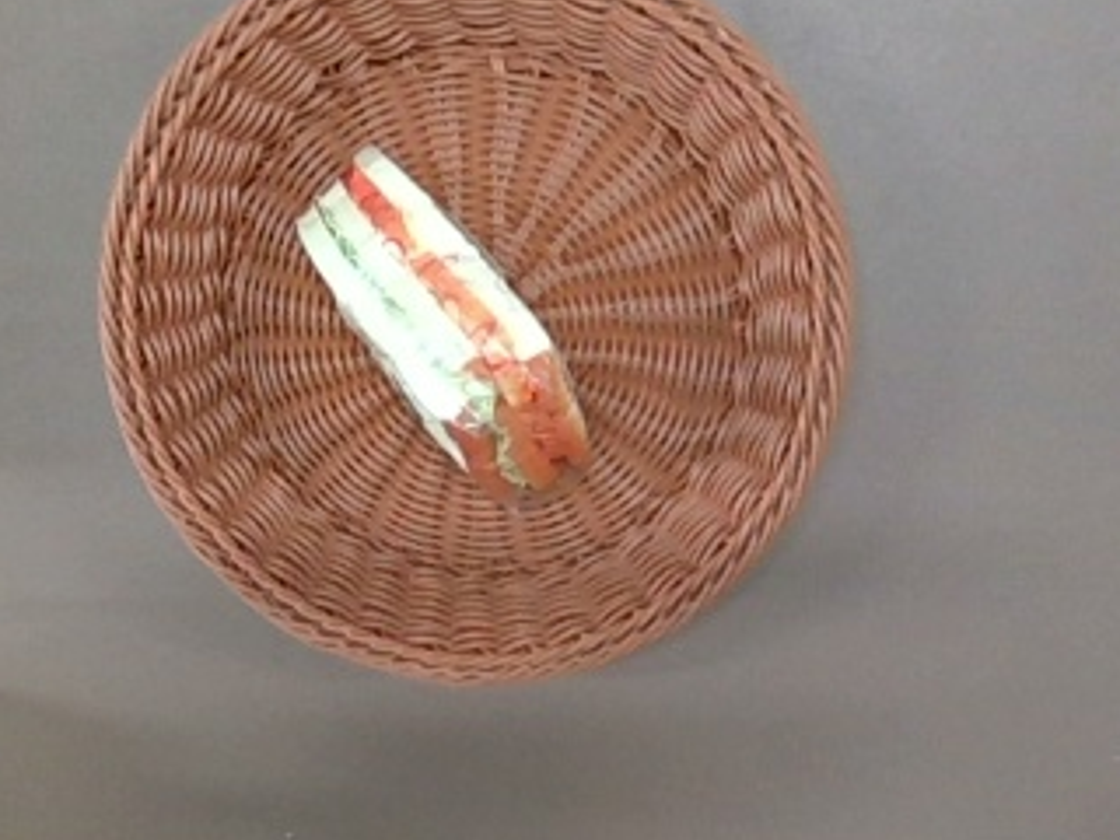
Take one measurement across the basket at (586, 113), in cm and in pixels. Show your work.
Actual span ~ 29.0 cm
Edge pixels: (103, 301), (848, 301)
Apparent span = 848 - 103 = 745 px
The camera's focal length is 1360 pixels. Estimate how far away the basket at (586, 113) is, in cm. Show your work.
Depth = focal length * actual span / apparent span = 1360 * 29.0 / 745 = 52.9 cm
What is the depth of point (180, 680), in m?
0.62
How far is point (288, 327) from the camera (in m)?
0.57
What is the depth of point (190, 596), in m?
0.61
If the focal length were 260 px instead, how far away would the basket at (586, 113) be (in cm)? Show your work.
Depth = focal length * actual span / apparent span = 260 * 29.0 / 745 = 10.1 cm
